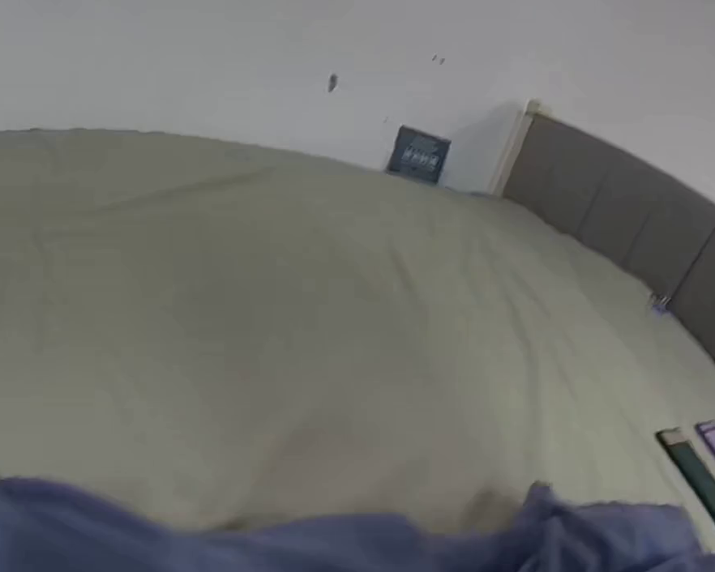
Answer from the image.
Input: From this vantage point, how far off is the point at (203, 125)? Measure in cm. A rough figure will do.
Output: It's 100 cm away.
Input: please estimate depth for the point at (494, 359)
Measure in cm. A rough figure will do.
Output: 43 cm from the camera.
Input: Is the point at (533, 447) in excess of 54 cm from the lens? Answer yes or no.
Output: no
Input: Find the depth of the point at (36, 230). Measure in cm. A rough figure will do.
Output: Roughly 39 cm from the viewpoint.
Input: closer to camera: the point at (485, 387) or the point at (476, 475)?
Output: The point at (476, 475).
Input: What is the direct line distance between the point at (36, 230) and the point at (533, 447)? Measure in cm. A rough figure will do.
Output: About 49 cm apart.
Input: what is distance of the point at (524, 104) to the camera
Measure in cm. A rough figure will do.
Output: Close to 134 cm.
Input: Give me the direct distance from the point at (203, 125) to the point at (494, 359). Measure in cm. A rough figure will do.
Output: That's roughly 86 cm.
